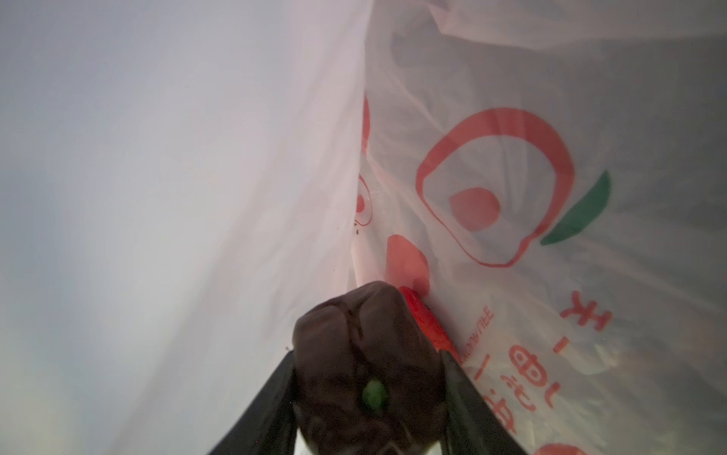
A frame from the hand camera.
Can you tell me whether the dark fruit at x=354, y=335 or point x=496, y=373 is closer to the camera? the dark fruit at x=354, y=335
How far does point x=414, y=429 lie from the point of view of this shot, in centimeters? 6.6 cm
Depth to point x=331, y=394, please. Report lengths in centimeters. 6.6 cm
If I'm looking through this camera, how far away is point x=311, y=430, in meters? 0.065 m
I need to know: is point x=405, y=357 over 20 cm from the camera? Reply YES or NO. NO
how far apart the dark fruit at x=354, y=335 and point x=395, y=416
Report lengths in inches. 0.8 in
